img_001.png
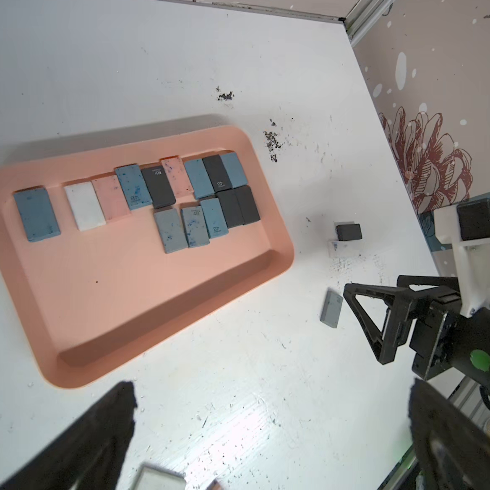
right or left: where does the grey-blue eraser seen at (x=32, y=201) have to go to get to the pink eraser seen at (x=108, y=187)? Right.
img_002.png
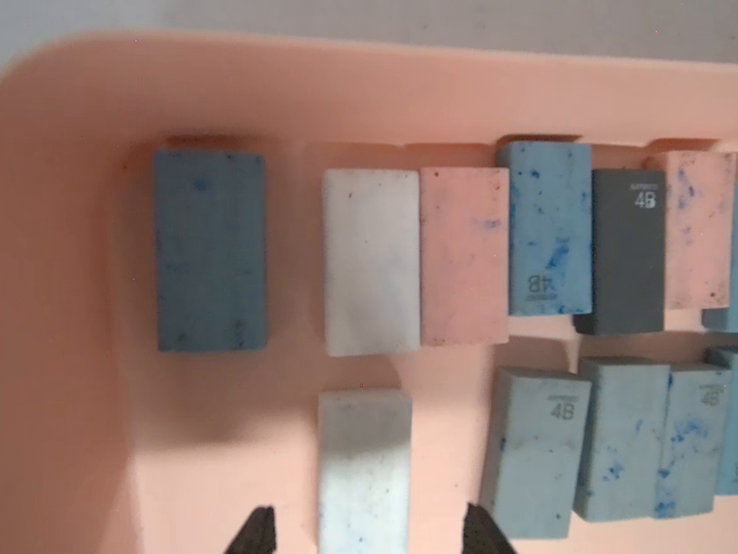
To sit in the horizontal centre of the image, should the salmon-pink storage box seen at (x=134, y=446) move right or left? Right.
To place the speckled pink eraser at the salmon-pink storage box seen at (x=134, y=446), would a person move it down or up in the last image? Down.
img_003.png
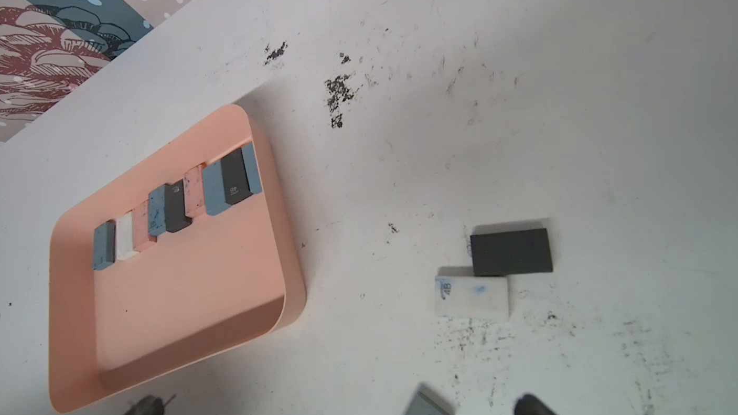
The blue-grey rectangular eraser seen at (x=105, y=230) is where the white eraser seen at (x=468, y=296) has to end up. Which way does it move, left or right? Left.
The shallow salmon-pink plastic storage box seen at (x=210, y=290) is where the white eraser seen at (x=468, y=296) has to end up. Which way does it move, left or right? Left.
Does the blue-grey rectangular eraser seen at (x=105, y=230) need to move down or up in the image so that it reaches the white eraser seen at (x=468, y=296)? Down.
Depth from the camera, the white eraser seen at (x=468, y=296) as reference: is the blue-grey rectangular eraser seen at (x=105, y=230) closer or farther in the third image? Farther.
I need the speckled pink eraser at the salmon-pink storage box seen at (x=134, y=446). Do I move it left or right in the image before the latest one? Left.
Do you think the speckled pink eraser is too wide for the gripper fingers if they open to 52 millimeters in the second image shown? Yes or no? No.
